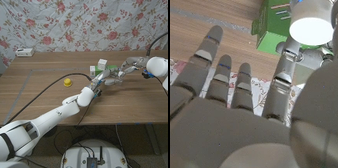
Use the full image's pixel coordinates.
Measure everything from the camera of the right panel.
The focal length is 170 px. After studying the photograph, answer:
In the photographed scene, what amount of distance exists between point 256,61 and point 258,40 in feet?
0.786

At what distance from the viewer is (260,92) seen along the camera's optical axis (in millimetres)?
644

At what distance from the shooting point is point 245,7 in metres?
0.316

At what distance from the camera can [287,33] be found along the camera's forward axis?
261mm

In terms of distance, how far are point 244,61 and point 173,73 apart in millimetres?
239

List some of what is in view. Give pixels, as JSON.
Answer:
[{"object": "white cap", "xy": [312, 16]}]

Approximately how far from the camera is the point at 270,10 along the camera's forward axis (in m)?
0.267

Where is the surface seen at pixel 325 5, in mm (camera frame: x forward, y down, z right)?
(148, -65, 64)

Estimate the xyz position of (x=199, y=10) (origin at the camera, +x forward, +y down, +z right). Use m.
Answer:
(0.339, -0.136, -0.108)

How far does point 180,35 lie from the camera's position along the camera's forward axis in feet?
1.409

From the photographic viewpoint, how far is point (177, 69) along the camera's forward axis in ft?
1.893

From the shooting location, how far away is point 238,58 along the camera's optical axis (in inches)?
20.00

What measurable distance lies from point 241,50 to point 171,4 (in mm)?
193

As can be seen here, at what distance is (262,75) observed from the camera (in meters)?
0.620
